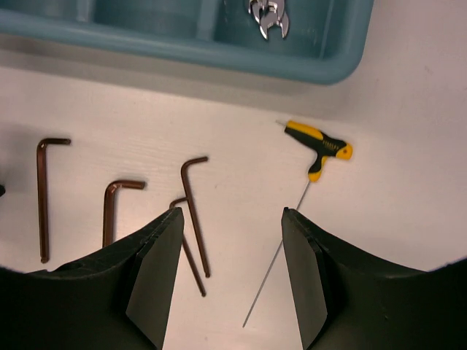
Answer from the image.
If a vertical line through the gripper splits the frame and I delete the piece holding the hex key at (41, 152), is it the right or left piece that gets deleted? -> left
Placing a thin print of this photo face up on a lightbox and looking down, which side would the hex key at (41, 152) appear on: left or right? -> left
